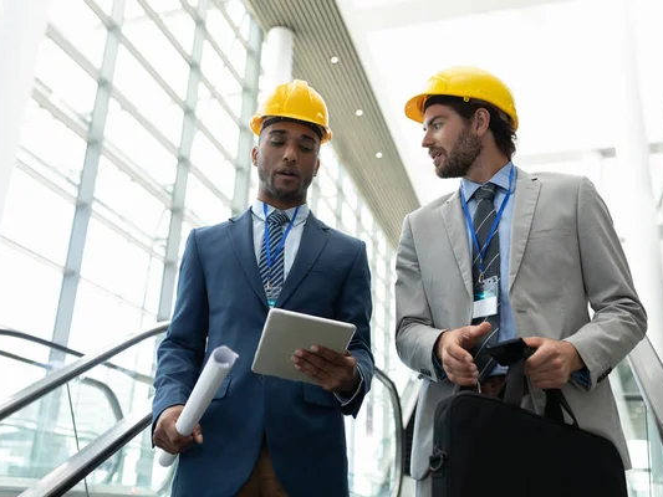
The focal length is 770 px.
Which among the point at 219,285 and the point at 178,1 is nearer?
the point at 219,285

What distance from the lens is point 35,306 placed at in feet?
31.5

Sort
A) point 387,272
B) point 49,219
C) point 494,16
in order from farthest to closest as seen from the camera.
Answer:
point 387,272 → point 494,16 → point 49,219

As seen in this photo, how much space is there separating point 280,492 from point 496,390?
65 centimetres

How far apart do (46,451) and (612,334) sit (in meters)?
3.45

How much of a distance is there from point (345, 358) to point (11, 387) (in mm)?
3829

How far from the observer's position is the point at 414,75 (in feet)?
58.4

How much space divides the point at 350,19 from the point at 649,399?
488 inches

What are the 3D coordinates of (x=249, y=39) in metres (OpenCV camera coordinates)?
(-1.60, -4.10, 15.12)

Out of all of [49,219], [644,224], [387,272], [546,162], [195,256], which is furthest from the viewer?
[387,272]

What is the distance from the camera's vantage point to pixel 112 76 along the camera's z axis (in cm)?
1066

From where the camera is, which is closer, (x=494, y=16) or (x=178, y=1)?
(x=178, y=1)

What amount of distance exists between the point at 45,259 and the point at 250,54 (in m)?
7.04

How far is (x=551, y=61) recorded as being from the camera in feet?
55.9

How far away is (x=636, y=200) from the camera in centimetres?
1213

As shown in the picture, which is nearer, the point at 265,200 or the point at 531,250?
the point at 531,250

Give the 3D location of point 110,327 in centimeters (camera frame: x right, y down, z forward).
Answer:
(-310, 111, 1083)

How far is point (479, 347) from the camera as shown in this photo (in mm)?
2133

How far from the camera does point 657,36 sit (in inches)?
601

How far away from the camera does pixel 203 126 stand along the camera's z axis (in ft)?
43.4

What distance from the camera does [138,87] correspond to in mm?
11515

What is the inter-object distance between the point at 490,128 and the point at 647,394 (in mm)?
1728

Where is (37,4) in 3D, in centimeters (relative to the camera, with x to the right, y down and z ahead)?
(-312, -260, 822)
